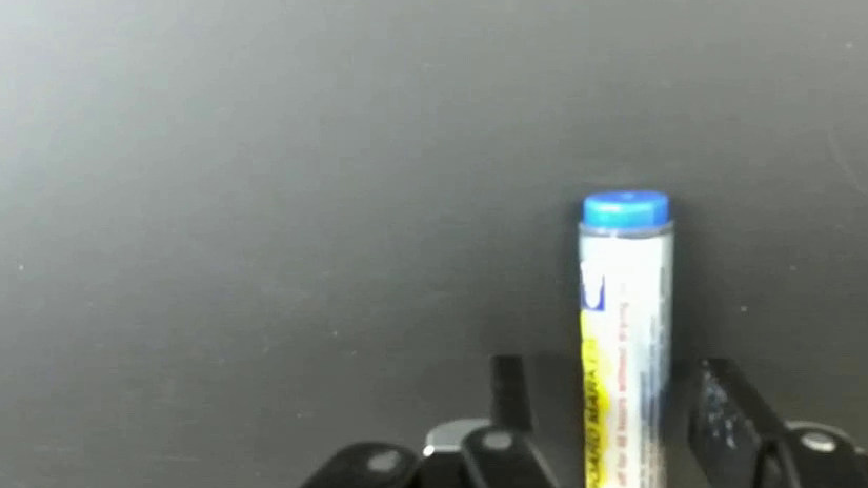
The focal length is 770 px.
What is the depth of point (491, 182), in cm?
16.7
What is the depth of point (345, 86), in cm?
16.3
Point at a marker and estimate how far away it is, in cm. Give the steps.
Position in the image: (626, 307)
Endpoints: (583, 381), (666, 381)
Size in pixels = 666 − 583 = 83 px
Physical size ≈ 1.8 cm
Distance from the camera = focal length × physical size ÷ size in pixels = 770 × 1.8 ÷ 83 = 16.7 cm
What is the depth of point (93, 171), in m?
0.17
